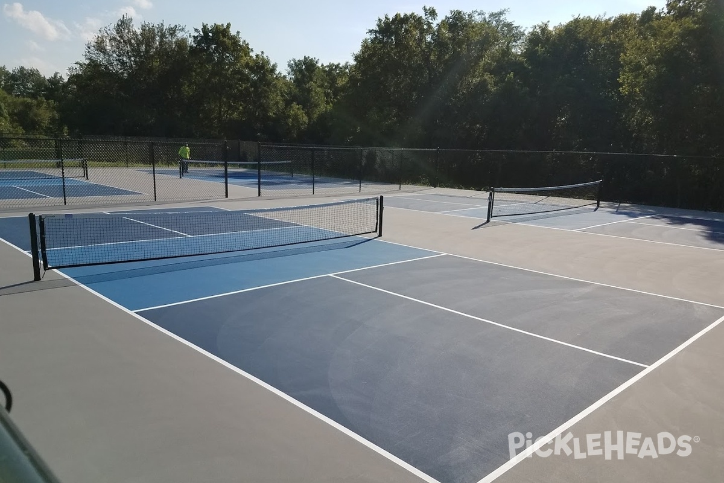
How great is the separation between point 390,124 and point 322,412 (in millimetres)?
37006

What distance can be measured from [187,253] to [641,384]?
8.56m

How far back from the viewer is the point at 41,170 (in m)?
31.2

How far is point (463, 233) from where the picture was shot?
46.5ft

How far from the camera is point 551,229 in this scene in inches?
603

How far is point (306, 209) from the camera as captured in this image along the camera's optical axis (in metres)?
18.5

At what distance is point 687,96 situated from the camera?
22.6 meters

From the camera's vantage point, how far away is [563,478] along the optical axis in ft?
12.6

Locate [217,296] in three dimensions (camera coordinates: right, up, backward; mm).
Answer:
(-2170, -829, -7992)

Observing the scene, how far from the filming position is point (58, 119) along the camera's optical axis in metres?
49.0

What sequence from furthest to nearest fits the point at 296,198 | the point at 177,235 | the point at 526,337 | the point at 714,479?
the point at 296,198 → the point at 177,235 → the point at 526,337 → the point at 714,479

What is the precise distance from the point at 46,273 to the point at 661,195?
24.6 meters

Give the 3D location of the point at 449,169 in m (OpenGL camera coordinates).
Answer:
(5.31, 4.36, -32.44)

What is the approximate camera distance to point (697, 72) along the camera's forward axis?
73.3ft

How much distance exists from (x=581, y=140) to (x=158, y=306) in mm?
29533

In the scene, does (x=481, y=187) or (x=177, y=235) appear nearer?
(x=177, y=235)

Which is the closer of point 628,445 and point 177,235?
point 628,445

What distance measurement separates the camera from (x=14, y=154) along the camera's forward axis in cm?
3456

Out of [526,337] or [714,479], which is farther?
[526,337]

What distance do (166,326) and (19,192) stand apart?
17.4 m

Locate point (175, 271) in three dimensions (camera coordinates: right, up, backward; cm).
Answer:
(-328, -54, -939)

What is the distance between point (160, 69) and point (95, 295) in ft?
154

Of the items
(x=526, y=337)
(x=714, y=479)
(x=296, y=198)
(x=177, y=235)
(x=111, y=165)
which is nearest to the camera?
(x=714, y=479)
